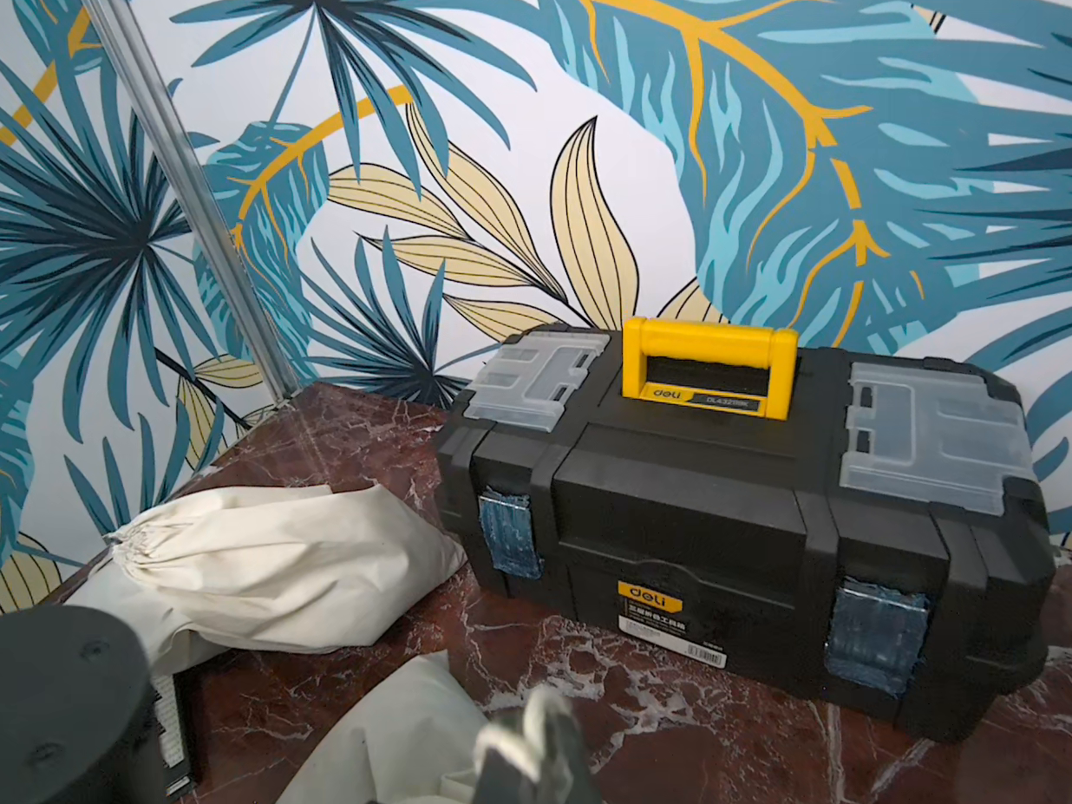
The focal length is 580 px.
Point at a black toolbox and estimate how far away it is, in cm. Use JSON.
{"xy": [748, 530], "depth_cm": 36.6}
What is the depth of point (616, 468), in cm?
40.8
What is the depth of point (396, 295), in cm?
74.7
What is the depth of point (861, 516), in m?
0.340
